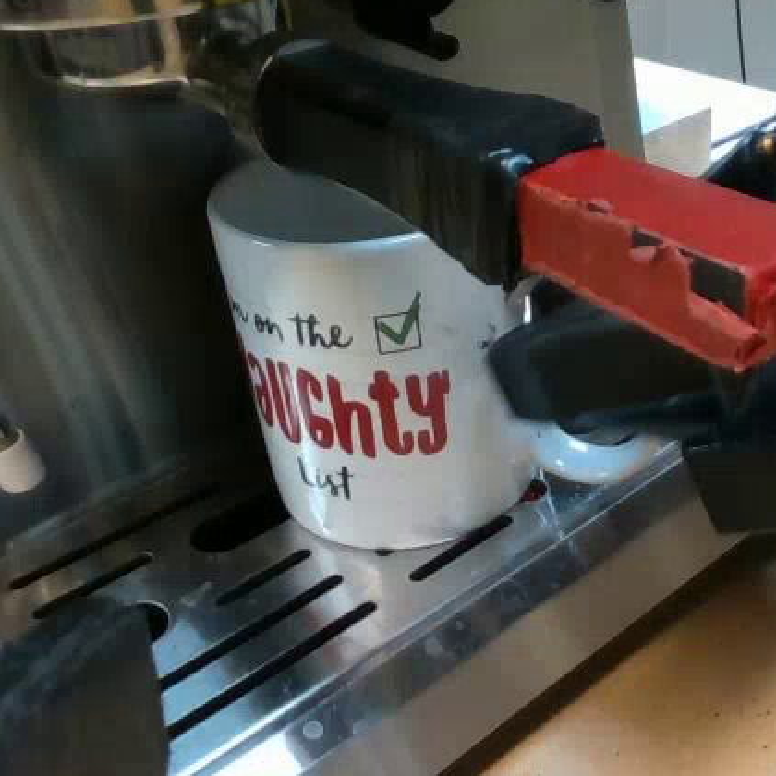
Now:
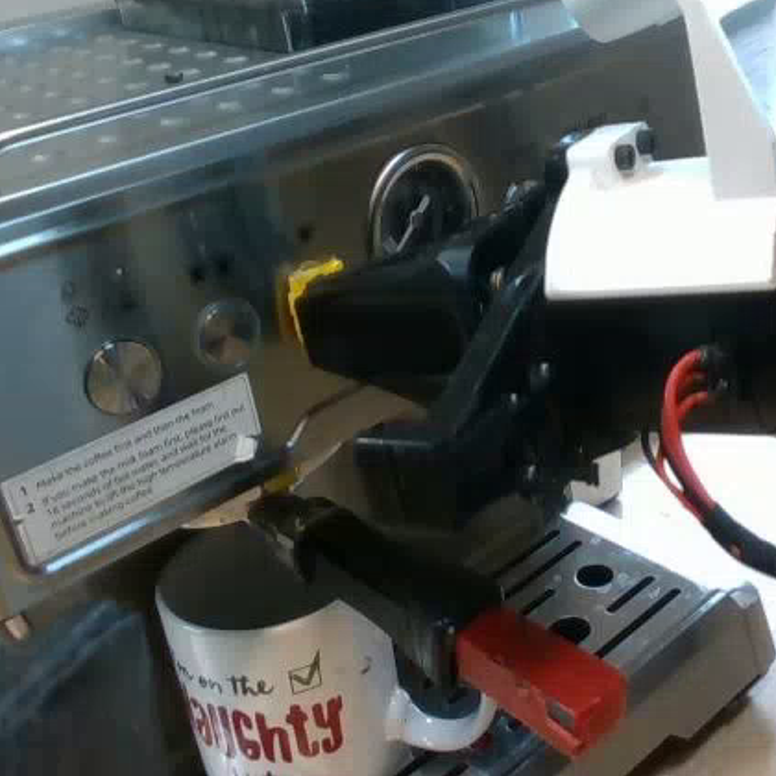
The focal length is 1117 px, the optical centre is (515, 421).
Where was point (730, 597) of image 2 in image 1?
out of view
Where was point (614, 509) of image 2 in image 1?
hidden
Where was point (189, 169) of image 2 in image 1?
out of view
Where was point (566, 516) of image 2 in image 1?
hidden
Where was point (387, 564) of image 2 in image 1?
[407, 96]
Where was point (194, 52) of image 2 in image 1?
out of view
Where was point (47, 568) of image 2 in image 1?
out of view
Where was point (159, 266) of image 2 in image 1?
out of view
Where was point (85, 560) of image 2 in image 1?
out of view
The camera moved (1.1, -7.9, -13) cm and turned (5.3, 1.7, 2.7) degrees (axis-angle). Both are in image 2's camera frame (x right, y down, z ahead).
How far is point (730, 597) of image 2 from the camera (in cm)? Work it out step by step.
Same point in image 1: out of view, so can't triangulate
Depth by eye ≈ 52.3 cm
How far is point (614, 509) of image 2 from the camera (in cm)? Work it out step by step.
Same point in image 1: hidden, so can't triangulate
Depth by eye ≈ 69.6 cm
